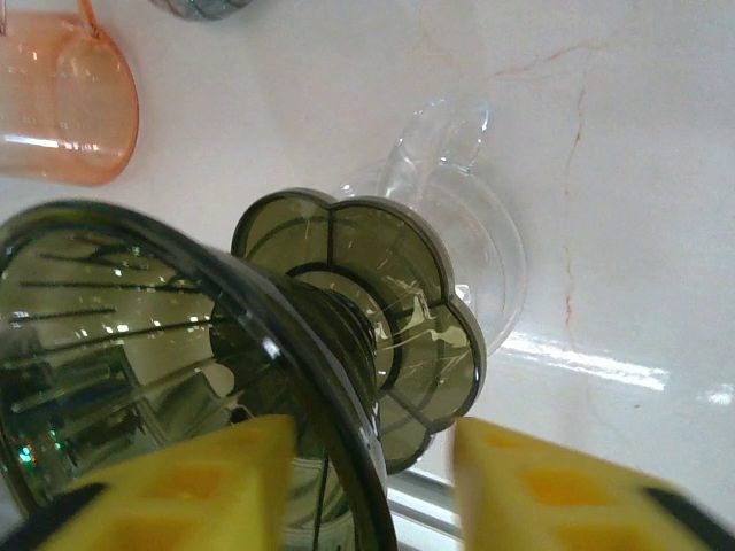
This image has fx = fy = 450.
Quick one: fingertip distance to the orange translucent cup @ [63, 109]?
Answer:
33.0 centimeters
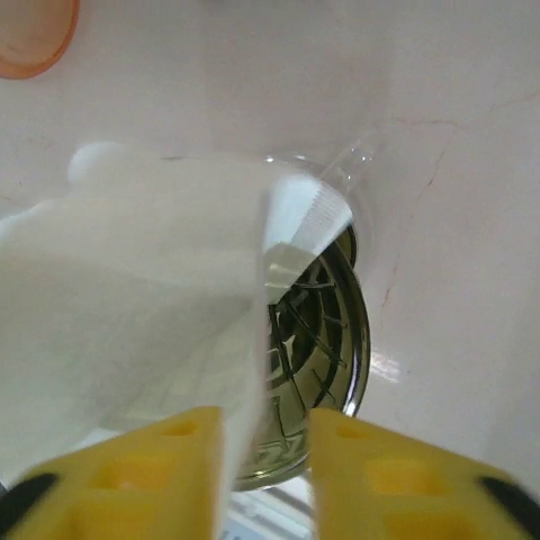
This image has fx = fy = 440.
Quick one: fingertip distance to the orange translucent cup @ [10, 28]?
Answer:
33.3 centimeters
